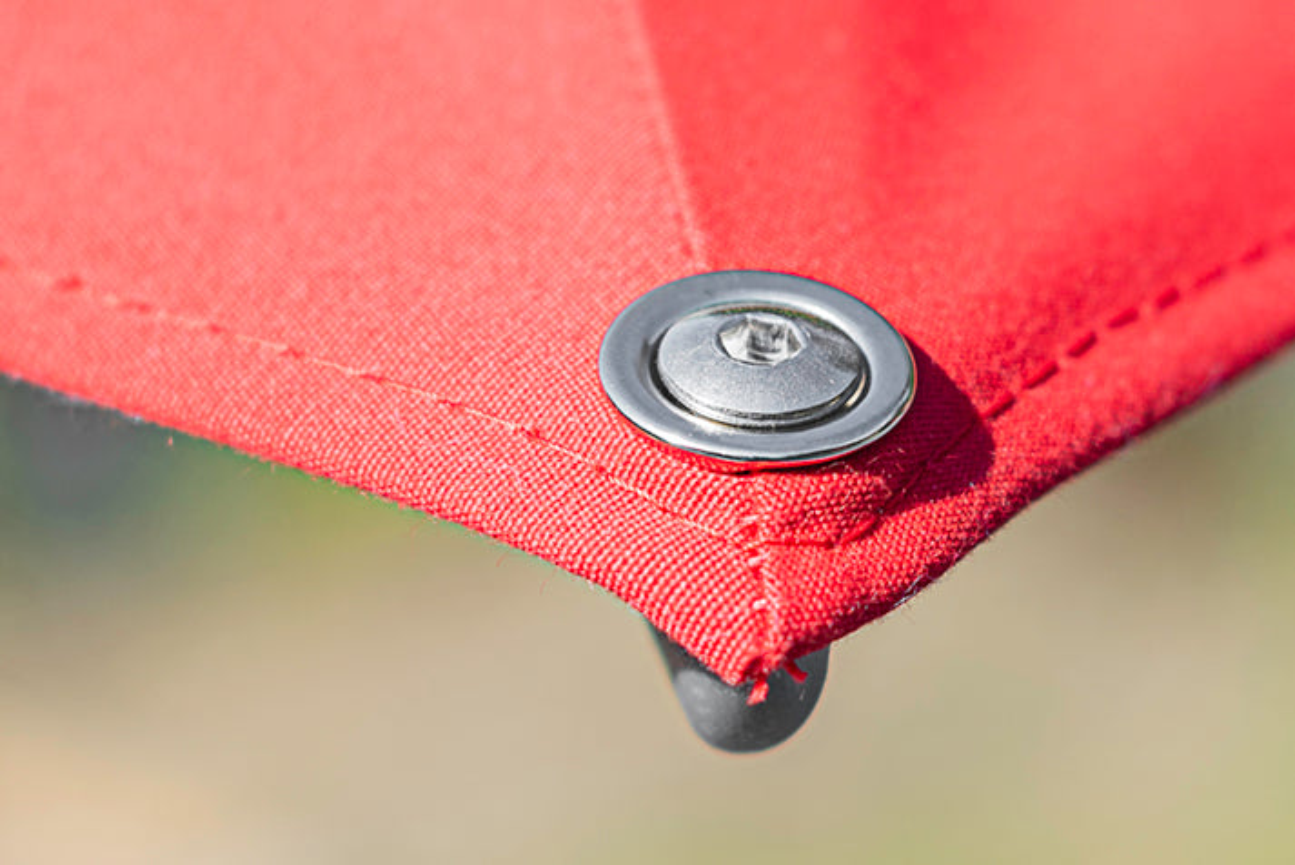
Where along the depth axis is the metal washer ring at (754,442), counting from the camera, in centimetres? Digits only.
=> 13.8
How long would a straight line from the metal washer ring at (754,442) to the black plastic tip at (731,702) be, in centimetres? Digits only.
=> 1.9
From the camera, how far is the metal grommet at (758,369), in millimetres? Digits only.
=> 140
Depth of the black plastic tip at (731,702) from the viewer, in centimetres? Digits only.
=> 14.0
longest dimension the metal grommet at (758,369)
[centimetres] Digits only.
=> 2.3
